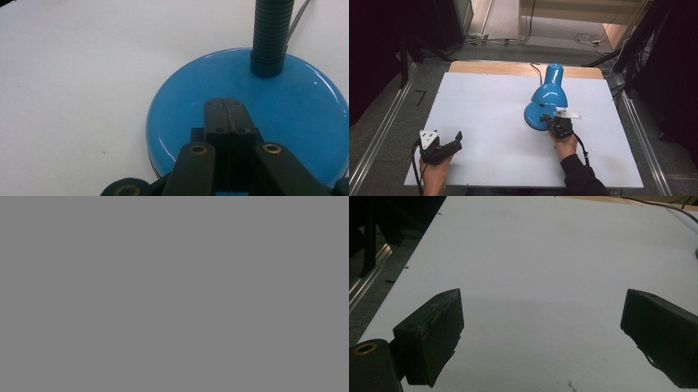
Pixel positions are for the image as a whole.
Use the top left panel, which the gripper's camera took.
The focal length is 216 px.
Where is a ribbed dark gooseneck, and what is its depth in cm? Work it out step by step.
Location: (270, 34)
Edge pixels: (253, 36), (286, 39)
Span in pixels = sqrt((286 - 253)^2 + (39 - 36)^2) = 33 px
Actual span: about 2.1 cm
Depth = focal length * actual span / span in pixels = 216 * 2.1 / 33 = 13.7 cm
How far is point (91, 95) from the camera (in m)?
0.200
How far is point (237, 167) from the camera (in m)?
0.082
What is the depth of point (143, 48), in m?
0.240
